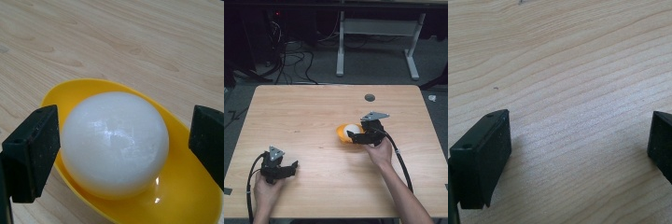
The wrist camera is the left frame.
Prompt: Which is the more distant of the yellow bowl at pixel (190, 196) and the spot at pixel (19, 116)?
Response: The spot at pixel (19, 116).

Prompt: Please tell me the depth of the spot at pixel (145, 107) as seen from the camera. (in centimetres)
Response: 12.6 cm.

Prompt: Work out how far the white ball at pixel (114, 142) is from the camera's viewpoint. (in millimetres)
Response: 113 mm.

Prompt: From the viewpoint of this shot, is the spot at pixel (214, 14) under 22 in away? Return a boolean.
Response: True

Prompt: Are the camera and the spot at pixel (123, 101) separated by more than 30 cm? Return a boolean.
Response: False

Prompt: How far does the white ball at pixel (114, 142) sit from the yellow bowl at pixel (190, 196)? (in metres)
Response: 0.053 m.

